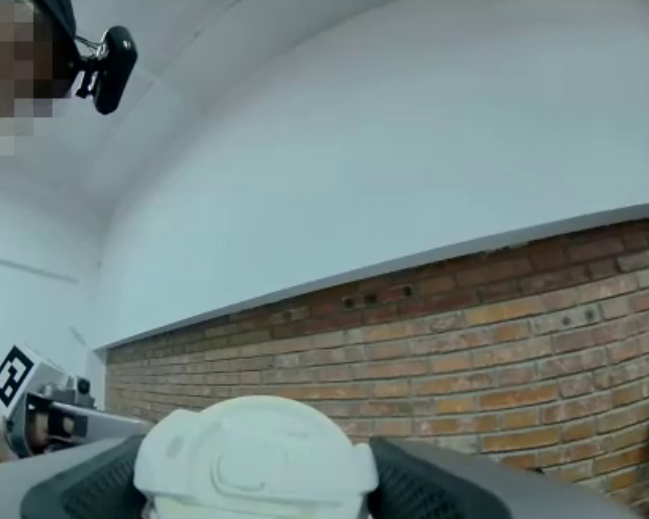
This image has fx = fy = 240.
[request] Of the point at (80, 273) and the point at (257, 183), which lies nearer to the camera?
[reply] point at (257, 183)
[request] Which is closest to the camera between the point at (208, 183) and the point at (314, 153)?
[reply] point at (314, 153)
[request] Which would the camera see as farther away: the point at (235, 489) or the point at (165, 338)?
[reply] point at (165, 338)
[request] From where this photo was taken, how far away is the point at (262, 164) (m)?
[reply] 1.042
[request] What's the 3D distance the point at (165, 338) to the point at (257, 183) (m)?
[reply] 1.017
